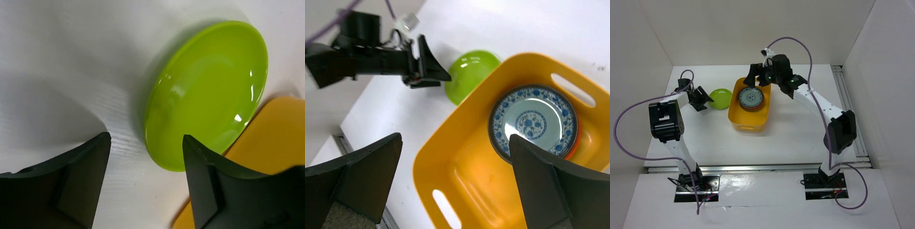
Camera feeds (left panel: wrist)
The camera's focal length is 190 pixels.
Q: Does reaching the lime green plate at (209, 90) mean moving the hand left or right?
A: Looks like right.
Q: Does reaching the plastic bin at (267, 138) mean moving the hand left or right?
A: Looks like right.
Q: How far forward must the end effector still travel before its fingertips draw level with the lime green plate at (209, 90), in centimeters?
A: Estimated 5.1 cm.
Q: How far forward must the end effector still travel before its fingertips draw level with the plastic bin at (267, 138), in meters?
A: Around 0.045 m forward.
